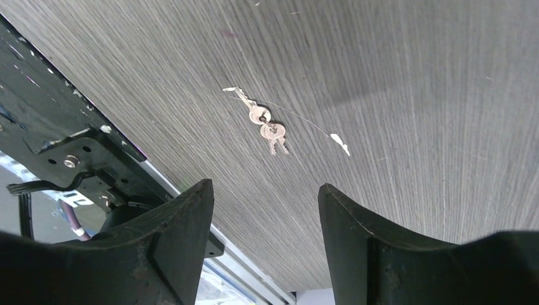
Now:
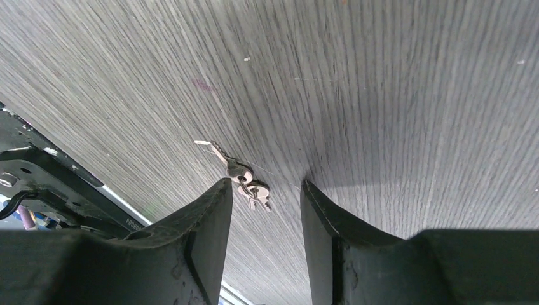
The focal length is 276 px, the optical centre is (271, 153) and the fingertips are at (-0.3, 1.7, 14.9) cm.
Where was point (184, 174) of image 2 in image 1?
[215, 128]
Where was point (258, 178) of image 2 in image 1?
[275, 118]
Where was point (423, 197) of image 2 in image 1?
[407, 107]
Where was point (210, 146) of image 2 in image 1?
[235, 91]
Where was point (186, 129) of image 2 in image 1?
[216, 79]
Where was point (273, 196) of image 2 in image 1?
[289, 135]
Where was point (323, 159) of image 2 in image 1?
[323, 84]
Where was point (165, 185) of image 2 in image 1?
[199, 146]
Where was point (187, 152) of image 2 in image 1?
[217, 102]
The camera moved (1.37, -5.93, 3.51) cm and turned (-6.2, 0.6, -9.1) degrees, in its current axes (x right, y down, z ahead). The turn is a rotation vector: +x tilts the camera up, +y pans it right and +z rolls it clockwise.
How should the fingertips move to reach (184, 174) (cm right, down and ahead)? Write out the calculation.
Same point in image 1: (215, 128)
Lens distortion: small
Corrected for the turn = (215, 128) rotated by (6.2, -0.6, 9.1) degrees = (218, 88)
Shift in y = 88 − 174 = -86 px
Pixels from centre = 88 − 153 = -65 px
Depth = (focal length × move down − pixels from centre × move ahead) / shift = (276 × (-5.93) − (-65) × 3.51) / (-86) = (-1636.68 − (-228.15)) / (-86) = -1408.53 / (-86) = 16.4 cm
Right of the camera = (x − centre x) × depth / focal length = (184 − 271) × 16.4 / 276 = -5.2 cm
Down from the camera = (y − centre y) × depth / focal length = (174 − 153) × 16.4 / 276 = 1.2 cm
Offset = (right, down, depth) − fingertips = (-5.2, 1.2, 16.4) − (-0.3, 1.7, 14.9) = (-4.9, -0.5, 1.5) cm
Between the fingers? maybe
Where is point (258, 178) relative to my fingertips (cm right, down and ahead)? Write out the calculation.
Same point in image 1: (275, 118)
Lens distortion: small
Corrected for the turn = (275, 118) rotated by (6.2, -0.6, 9.1) degrees = (280, 88)
Shift in y = 88 − 178 = -90 px
Pixels from centre = 88 − 153 = -65 px
Depth = (focal length × move down − pixels from centre × move ahead) / shift = (276 × (-5.93) − (-65) × 3.51) / (-90) = (-1636.68 − (-228.15)) / (-90) = -1408.53 / (-90) = 15.7 cm
Right of the camera = (x − centre x) × depth / focal length = (258 − 271) × 15.7 / 276 = -0.7 cm
Down from the camera = (y − centre y) × depth / focal length = (178 − 153) × 15.7 / 276 = 1.4 cm
Offset = (right, down, depth) − fingertips = (-0.7, 1.4, 15.7) − (-0.3, 1.7, 14.9) = (-0.4, -0.3, 0.8) cm
Between the fingers? maybe
